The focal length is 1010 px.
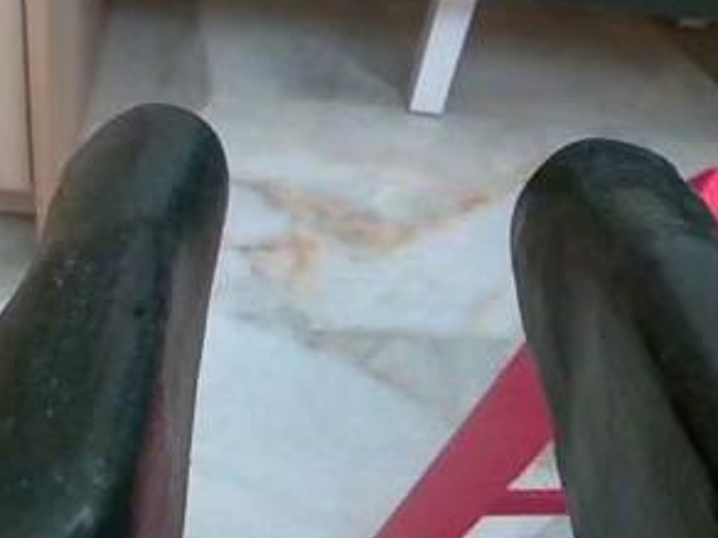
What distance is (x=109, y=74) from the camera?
1.074m

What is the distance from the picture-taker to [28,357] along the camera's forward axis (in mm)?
64

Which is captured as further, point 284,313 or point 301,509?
point 284,313

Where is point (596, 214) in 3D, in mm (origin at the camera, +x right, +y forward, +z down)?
(20, 88, -5)

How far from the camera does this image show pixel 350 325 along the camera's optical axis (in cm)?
90.4

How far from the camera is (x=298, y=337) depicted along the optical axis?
88.4 cm

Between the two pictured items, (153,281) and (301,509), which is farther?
(301,509)

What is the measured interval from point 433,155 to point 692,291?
1.019 m

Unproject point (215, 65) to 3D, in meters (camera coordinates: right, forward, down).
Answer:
(-0.164, 1.120, -0.234)

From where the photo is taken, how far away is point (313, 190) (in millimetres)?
1012

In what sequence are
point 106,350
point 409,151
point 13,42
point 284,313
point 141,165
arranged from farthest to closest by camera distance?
1. point 409,151
2. point 284,313
3. point 13,42
4. point 141,165
5. point 106,350

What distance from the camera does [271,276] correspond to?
3.030ft

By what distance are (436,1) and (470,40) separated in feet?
0.798

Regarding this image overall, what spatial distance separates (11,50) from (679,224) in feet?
2.259

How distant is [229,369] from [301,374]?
0.060 metres

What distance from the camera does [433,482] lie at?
1.873ft

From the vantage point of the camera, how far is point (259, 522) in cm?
76.1

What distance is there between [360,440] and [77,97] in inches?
15.55

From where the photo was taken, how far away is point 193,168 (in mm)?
96

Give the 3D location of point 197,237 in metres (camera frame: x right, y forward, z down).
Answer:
(-0.015, 0.091, -0.003)

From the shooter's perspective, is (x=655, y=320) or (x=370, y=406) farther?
(x=370, y=406)

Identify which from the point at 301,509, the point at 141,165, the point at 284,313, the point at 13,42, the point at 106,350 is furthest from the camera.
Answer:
the point at 284,313

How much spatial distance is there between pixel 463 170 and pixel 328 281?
23.1 cm
